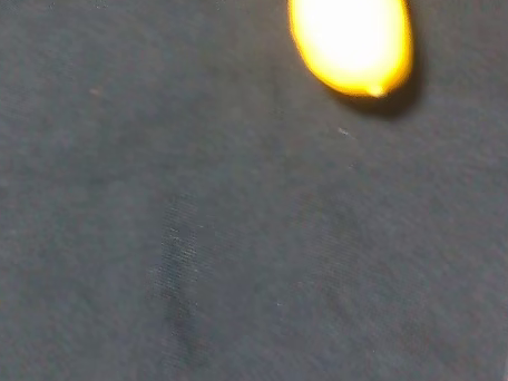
In gripper terms, how much left/right and up/down until the tool tip points at the yellow-orange oval fruit near (348, 3), in meters? No need to be exact.
0.06 m right, 0.02 m up
Suppose you drive the end effector forward by 0.5 m. Would you still come up short of the yellow-orange oval fruit near (348, 3)? (Y/N)
N
